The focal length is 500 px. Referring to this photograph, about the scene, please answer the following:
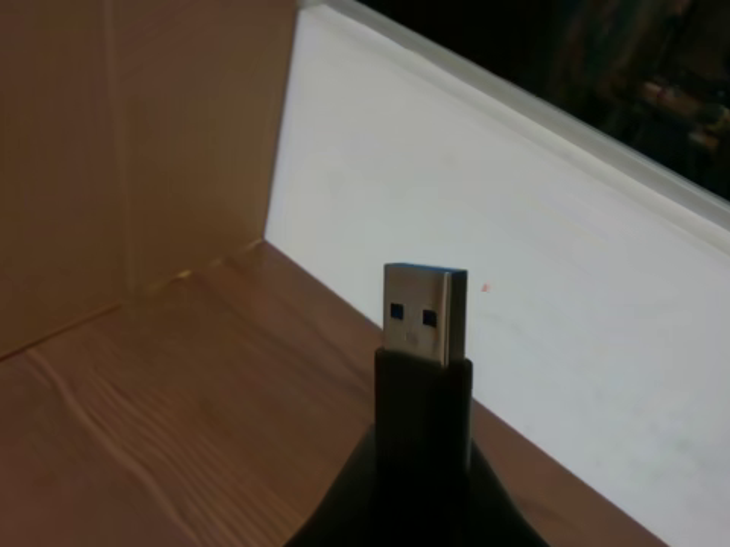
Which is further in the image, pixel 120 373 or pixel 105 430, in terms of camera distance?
pixel 120 373

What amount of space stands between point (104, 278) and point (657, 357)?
632mm

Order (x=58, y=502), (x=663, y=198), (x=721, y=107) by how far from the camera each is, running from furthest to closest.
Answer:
(x=721, y=107) → (x=58, y=502) → (x=663, y=198)

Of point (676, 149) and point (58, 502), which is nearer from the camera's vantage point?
point (58, 502)

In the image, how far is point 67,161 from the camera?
19.55 inches

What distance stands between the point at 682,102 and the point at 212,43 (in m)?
2.116

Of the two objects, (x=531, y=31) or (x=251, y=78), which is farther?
(x=531, y=31)

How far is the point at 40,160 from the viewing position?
47.7cm

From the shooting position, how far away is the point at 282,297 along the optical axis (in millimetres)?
735

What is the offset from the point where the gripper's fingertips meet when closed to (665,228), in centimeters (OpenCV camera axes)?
(27.4, -7.6, 34.3)

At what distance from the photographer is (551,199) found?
1.630 ft

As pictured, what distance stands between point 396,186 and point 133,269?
34.0cm

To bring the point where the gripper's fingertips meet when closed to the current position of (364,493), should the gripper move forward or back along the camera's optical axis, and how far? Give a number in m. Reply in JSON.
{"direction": "back", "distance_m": 0.028}

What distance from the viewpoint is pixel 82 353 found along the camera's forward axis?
0.597 meters

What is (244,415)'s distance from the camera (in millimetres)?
584

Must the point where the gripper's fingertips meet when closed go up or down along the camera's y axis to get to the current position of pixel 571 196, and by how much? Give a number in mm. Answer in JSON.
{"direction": "up", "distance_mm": 112}

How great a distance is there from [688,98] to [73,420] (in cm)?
234.1

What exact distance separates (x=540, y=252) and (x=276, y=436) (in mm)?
362

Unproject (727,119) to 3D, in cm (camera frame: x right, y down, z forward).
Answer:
(150.0, -64.1, 188.1)

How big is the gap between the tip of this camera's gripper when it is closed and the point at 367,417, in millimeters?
543

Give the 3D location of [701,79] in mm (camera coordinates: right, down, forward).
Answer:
(1387, -801, 1884)

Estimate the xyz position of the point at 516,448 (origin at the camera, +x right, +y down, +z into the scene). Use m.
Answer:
(0.199, 0.231, 0.631)

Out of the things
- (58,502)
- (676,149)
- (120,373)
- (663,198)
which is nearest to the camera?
(663,198)

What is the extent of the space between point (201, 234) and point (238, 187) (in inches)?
3.18

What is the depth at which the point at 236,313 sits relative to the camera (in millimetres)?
693

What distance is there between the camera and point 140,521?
480 mm

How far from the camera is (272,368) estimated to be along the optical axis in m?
0.641
